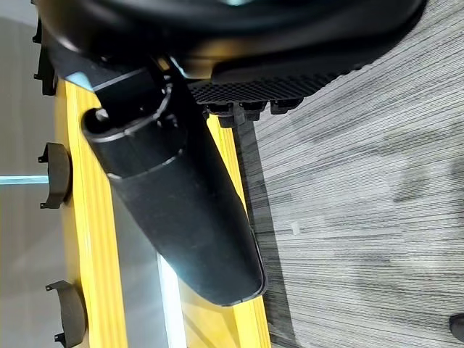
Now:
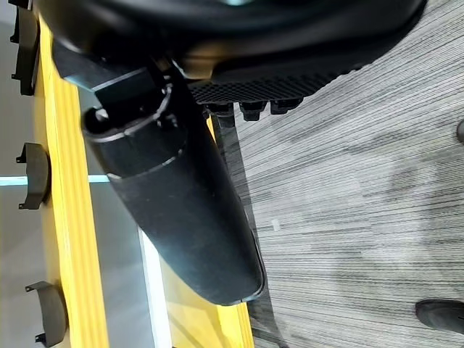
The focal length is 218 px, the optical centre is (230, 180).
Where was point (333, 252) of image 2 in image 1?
[358, 259]
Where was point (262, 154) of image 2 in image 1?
[282, 154]
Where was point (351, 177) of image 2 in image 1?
[380, 180]
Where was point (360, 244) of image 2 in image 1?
[389, 252]
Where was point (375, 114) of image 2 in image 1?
[409, 113]
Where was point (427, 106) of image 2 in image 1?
out of view
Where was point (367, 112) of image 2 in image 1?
[399, 111]
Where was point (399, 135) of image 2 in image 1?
[435, 135]
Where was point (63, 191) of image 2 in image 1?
[85, 191]
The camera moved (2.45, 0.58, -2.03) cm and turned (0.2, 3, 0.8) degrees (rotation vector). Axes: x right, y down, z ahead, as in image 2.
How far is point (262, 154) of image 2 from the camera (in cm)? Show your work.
Same point in image 1: (282, 154)
Lens distortion: small
With the camera's turn undone = (282, 154) rotated by (-0.2, -3, -0.8) degrees = (270, 154)
Shift in x = 270 - 262 = 8 px, too small to triangulate
Depth by eye ≈ 85.3 cm
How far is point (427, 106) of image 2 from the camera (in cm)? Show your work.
Same point in image 1: out of view, so can't triangulate
Depth by eye ≈ 51.4 cm
